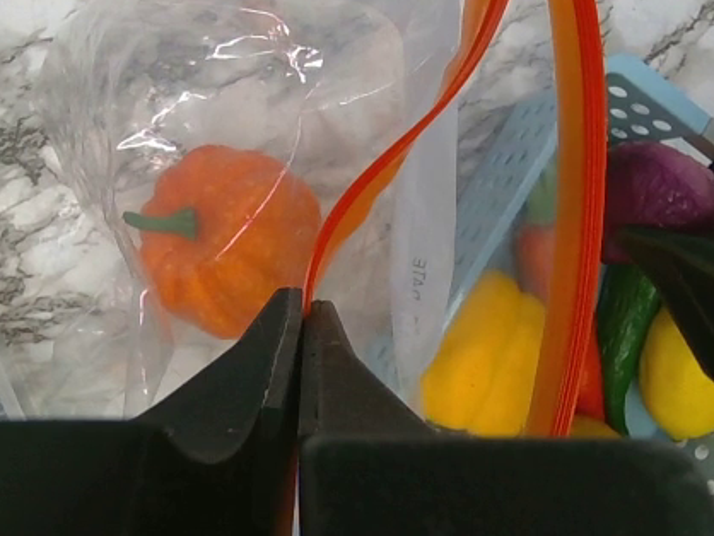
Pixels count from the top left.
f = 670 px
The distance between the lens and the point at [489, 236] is 12 inches.
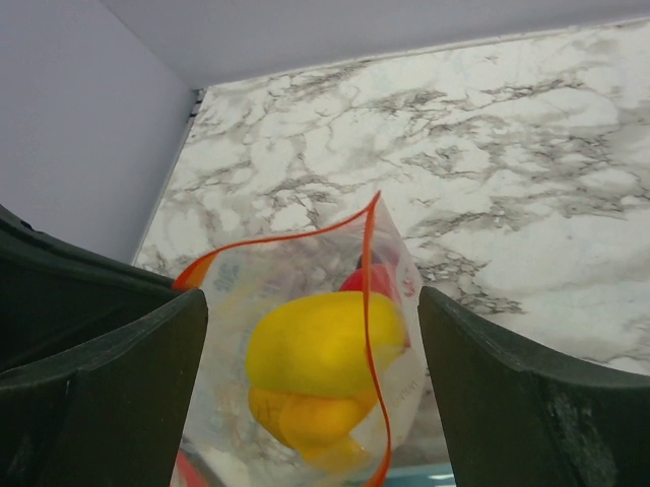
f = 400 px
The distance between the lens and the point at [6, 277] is 6 inches.
